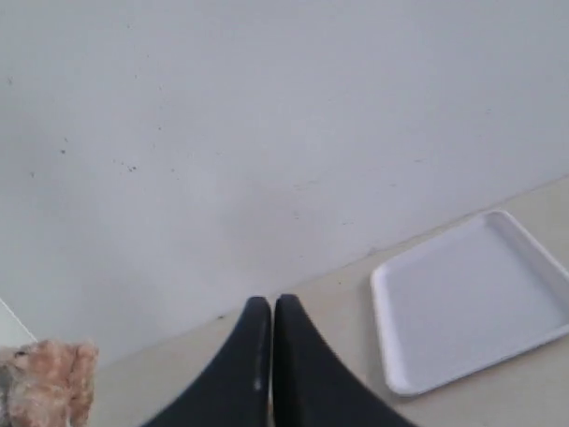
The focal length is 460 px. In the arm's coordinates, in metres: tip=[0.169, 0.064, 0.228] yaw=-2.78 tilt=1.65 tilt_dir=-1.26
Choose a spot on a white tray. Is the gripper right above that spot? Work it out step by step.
White tray: at (476, 295)
Spot straight below the gripper: below the image
Error right in the image ≈ 0.095 m
Error up in the image ≈ 0.347 m
Image right, in the arm's axes = (cos(yaw), sin(yaw)) = (cos(-2.78), sin(-2.78)) = (-0.935, -0.354)
Image up, in the arm's axes = (-sin(yaw), cos(yaw)) = (0.354, -0.935)
Move = error right × image right + error up × image up = 0.095 × (-0.935, -0.354) + 0.347 × (0.354, -0.935) = (0.034, -0.358) m
New position = tip + move = (0.169, 0.064) + (0.034, -0.358) = (0.203, -0.294) m
Distance to move = √(0.034² + (-0.358)²) = 0.360 m
Lined up (within 0.02 m)? 0.360 ≥ 0.02, so no
